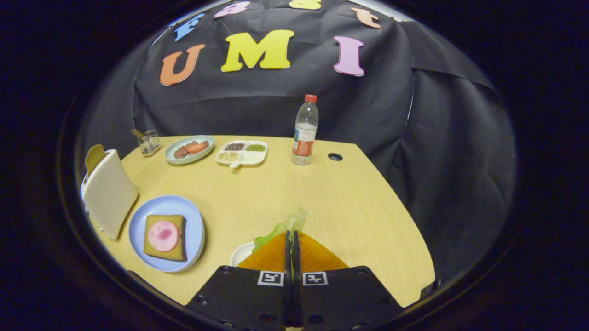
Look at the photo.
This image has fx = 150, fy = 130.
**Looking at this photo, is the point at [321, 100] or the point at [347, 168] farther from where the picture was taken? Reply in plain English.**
Given the point at [321, 100] and the point at [347, 168], the farther one from the lens is the point at [321, 100].

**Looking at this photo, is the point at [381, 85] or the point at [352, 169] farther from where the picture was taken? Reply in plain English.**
Given the point at [381, 85] and the point at [352, 169], the farther one from the lens is the point at [381, 85].

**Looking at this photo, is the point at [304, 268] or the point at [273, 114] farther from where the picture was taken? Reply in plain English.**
Given the point at [304, 268] and the point at [273, 114], the farther one from the lens is the point at [273, 114].

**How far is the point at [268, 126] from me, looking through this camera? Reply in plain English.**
The point at [268, 126] is at a depth of 71.9 centimetres.

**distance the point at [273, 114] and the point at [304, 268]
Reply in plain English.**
The real-world distance between the point at [273, 114] and the point at [304, 268] is approximately 73.2 centimetres.

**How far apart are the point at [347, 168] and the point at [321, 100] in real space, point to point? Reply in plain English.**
Straight-line distance, the point at [347, 168] to the point at [321, 100]: 43.3 centimetres.

